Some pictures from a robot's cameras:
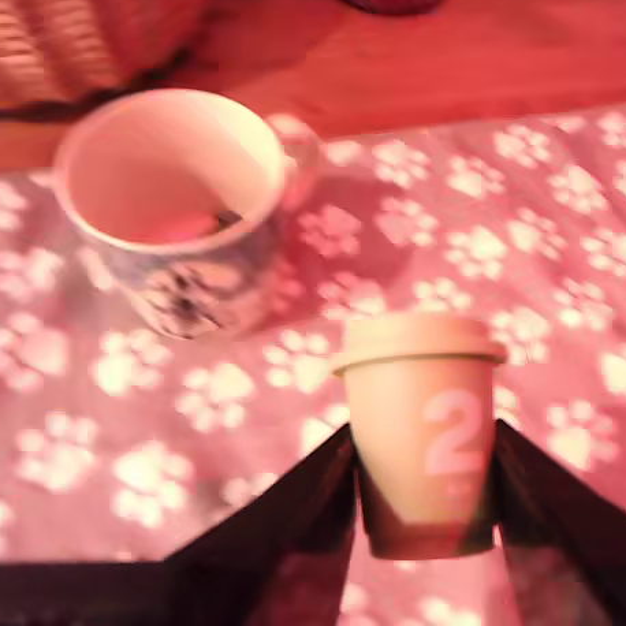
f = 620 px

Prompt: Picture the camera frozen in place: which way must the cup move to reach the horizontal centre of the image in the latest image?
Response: Left

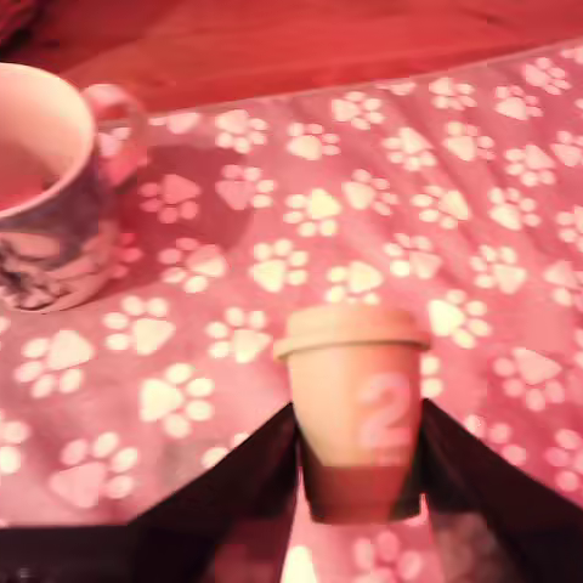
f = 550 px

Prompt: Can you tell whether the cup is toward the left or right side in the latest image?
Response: Left

